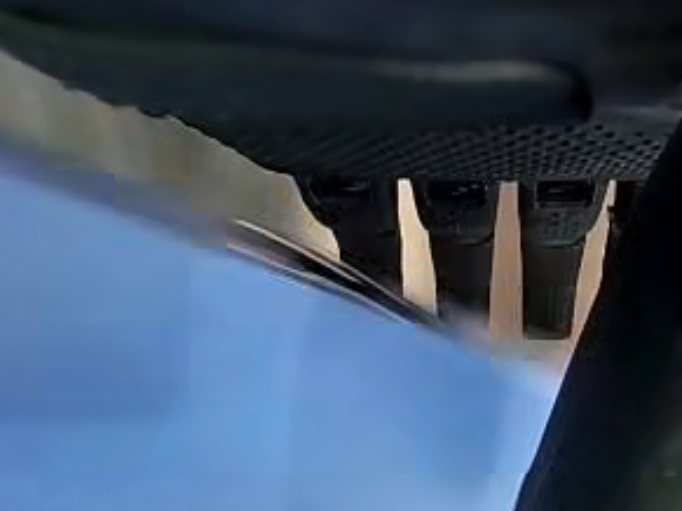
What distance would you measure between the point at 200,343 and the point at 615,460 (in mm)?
119

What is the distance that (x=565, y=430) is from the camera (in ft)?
0.256

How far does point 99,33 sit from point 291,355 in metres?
0.109

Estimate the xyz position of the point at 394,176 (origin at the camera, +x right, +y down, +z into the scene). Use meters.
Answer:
(0.008, -0.011, 0.101)

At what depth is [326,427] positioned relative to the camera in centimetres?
16.9

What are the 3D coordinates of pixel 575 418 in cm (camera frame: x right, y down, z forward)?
(2.6, 1.8, 7.6)

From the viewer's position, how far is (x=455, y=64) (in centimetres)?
6.2

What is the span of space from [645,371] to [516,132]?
1.20 inches

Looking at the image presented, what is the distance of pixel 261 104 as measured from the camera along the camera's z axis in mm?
70

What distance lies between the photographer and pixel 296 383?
0.167 metres

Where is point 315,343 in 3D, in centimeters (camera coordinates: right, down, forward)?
(-0.5, 2.0, 16.2)

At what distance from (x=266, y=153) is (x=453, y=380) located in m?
0.078

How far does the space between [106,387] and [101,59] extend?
13.2cm

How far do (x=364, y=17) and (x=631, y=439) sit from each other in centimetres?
4.6

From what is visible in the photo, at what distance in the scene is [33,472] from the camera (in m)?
0.193

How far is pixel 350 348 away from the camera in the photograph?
159 millimetres

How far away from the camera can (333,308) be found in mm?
158

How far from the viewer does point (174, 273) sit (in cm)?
16.8
